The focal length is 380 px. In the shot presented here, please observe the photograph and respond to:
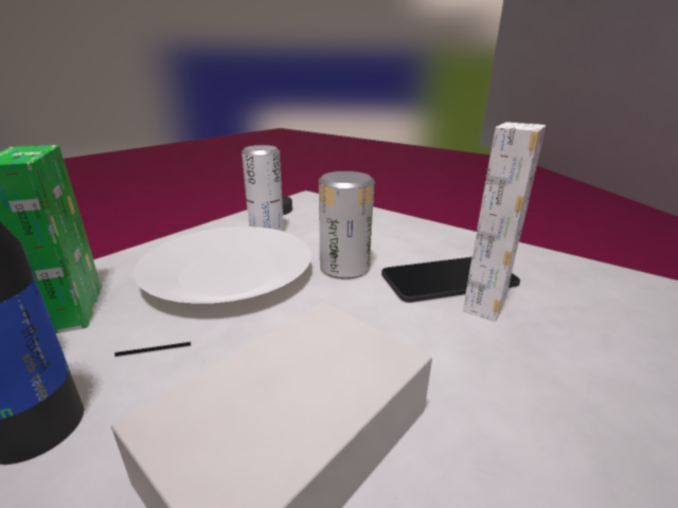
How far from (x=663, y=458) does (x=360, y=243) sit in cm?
31.8

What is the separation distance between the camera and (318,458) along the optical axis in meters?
0.20

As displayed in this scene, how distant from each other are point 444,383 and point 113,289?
384mm

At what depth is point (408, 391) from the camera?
255 mm

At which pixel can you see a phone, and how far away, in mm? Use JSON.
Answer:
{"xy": [432, 279], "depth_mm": 464}

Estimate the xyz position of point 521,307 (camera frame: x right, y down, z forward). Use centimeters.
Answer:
(20.4, 6.0, 42.7)

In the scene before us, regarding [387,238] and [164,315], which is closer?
[164,315]

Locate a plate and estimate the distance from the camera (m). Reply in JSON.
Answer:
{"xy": [222, 265], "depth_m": 0.503}

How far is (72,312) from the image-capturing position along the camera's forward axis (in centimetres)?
37.4

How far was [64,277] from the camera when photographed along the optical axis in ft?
1.17

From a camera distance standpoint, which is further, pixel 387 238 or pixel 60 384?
pixel 387 238

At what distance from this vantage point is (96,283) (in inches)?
17.29

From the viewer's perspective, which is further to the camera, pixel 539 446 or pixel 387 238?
pixel 387 238

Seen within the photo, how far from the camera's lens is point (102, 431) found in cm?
27.6

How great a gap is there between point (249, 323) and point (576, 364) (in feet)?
1.02

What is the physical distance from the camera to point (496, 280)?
38.5 centimetres

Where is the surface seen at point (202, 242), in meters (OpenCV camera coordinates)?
(-0.192, -0.016, 0.542)

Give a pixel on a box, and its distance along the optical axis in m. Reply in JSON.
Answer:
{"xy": [50, 232], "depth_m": 0.339}

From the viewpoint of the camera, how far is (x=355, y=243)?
45.8cm

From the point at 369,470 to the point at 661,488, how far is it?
18.5cm
